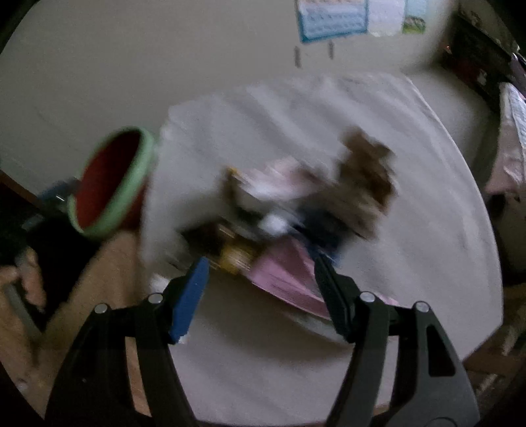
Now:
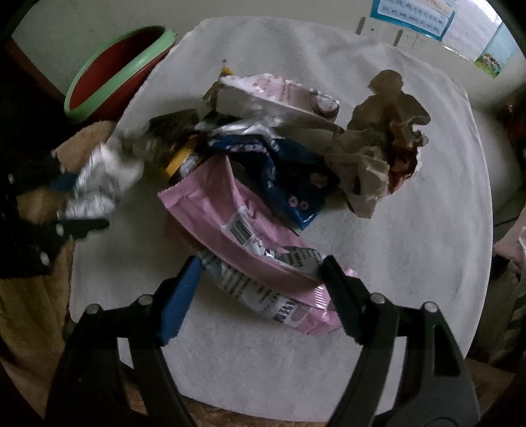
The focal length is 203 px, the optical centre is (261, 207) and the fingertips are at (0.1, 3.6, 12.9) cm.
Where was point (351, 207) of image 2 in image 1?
[362, 238]
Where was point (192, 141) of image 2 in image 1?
[231, 239]
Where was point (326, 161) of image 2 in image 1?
[332, 214]
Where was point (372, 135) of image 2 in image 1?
[357, 180]
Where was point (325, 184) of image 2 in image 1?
[337, 228]
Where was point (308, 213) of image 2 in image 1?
[334, 254]
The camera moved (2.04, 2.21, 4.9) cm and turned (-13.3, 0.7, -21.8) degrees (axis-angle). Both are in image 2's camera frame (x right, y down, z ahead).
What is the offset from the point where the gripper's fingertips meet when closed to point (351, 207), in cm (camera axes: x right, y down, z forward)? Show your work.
Same point in image 1: (362, 238)
Lens distortion: too large to triangulate
Estimated depth ≈ 13.7 cm
Right of the camera ≈ 6.5 cm
Down from the camera ≈ 0.0 cm
From the fingertips = (right, down, depth) - fingertips = (6.5, 0.0, 13.7) - (0.1, 3.6, 12.9) = (6.4, -3.6, 0.8) cm
If I closed now, would that point be between the fingertips? no
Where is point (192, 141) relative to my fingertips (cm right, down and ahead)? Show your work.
Same point in image 1: (231, 239)
Lens distortion: too large to triangulate
Estimated depth ≈ 13.1 cm
Right of the camera ≈ -4.9 cm
Down from the camera ≈ -4.6 cm
From the fingertips = (right, down, depth) - fingertips = (-4.9, -4.6, 13.1) - (0.1, 3.6, 12.9) = (-5.0, -8.2, 0.2) cm
If I closed now, would that point be between the fingertips? no
